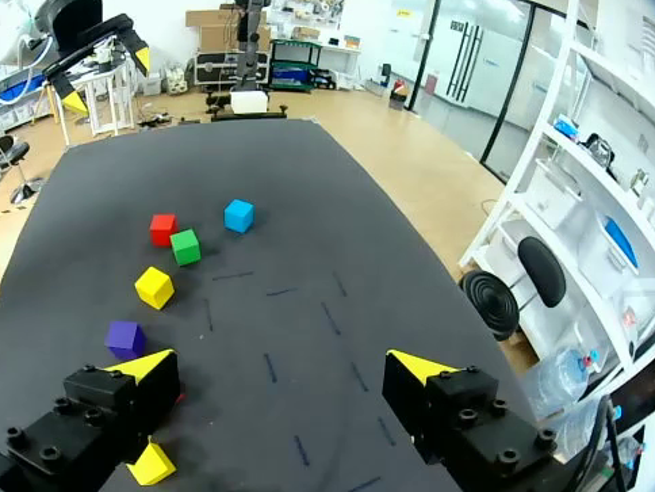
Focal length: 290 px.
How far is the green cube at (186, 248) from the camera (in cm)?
36.0
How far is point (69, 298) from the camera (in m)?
0.279
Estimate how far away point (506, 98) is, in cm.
202.1
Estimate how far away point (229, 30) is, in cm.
258.7
